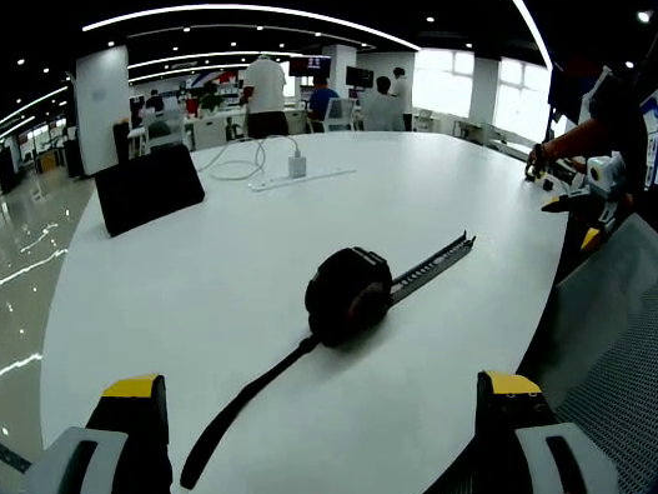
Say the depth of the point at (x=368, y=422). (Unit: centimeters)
18.7
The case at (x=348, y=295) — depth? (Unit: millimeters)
218
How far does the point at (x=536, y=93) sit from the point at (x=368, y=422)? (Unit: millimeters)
5962
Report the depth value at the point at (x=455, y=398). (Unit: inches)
7.9
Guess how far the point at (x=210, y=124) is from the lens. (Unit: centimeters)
279.9
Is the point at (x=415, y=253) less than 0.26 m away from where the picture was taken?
no
